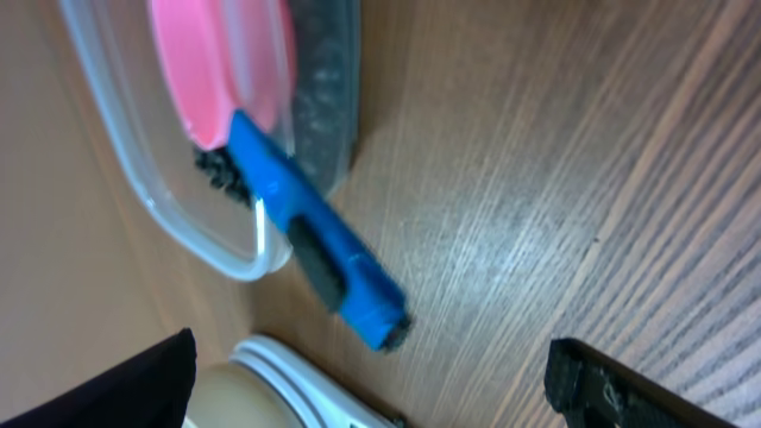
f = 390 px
- required lateral move for the pink scoop: left
- tool tip to the pink scoop along axis: 5.3 centimetres
- Up/down (gripper camera) from the gripper's centerline to the pink scoop: up
